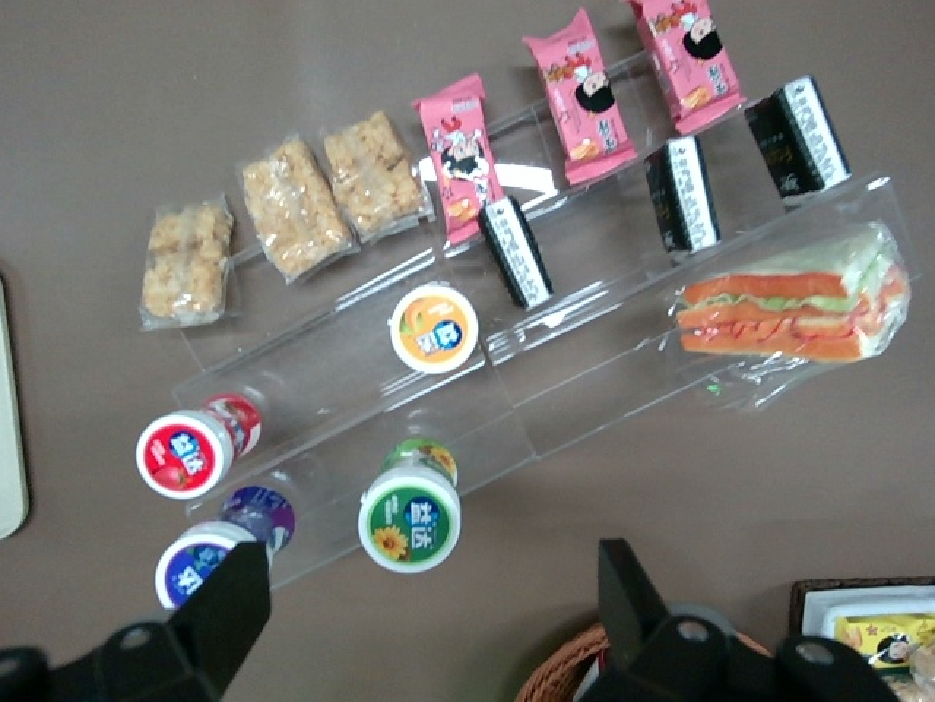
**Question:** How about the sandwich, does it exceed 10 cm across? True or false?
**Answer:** False.

